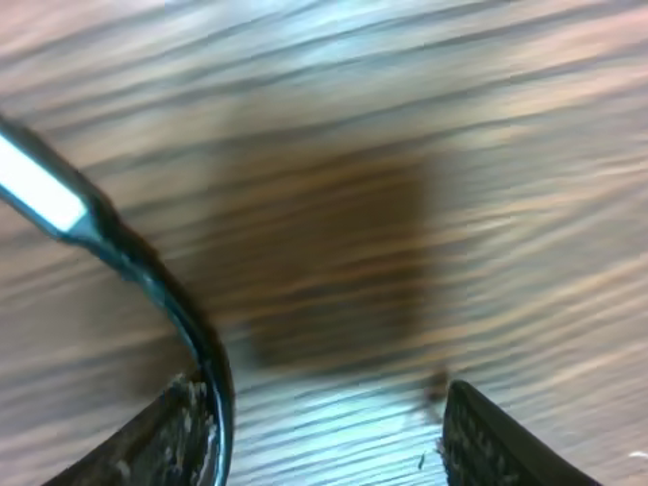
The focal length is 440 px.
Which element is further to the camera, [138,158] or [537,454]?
[138,158]

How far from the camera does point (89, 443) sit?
10.2 centimetres

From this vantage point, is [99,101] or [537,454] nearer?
[537,454]

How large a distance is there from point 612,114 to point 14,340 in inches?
5.36

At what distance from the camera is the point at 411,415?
0.105 meters

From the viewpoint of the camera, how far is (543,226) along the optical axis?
0.095m

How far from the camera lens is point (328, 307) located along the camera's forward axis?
0.097 metres

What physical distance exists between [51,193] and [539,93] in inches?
3.88

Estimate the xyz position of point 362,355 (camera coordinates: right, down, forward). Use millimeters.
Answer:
(9, 26, 100)

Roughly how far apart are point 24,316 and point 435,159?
0.304 feet

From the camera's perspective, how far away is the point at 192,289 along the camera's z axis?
0.094m

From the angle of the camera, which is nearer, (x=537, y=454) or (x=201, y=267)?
(x=537, y=454)

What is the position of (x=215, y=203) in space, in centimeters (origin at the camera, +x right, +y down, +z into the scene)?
(-2.2, -0.8, 9.0)

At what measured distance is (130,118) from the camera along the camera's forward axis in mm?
85

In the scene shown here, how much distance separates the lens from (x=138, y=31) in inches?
3.21

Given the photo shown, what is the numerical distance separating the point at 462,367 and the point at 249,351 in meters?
0.050

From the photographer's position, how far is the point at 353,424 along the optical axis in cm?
10.5

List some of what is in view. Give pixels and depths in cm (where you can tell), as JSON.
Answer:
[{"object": "black cable", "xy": [182, 317]}, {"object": "white-tipped plug", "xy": [7, 165], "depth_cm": 8.3}]
